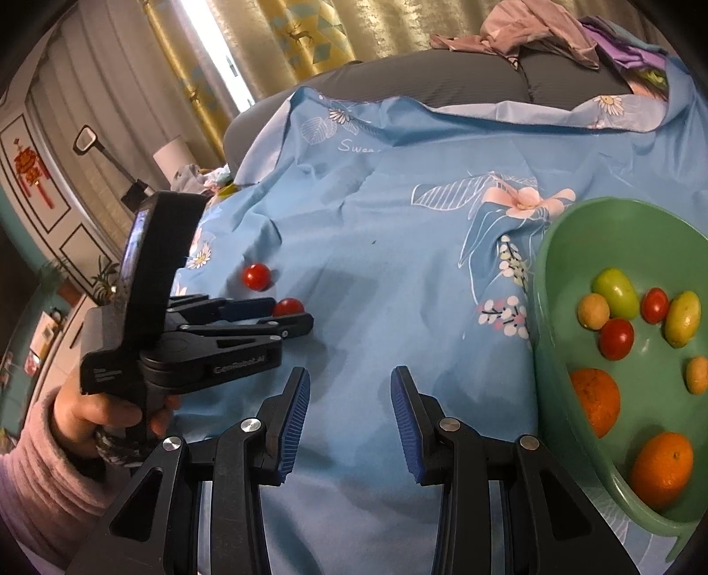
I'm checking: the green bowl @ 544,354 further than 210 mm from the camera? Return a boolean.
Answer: False
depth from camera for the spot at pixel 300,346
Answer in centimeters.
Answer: Approx. 22.8 cm.
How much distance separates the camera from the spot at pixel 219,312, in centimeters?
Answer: Approx. 21.0 cm.
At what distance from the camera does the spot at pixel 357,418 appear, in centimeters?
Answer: Approx. 16.8 cm.
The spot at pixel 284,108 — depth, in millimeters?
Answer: Approx. 479 mm.
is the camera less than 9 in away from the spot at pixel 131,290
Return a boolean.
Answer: True
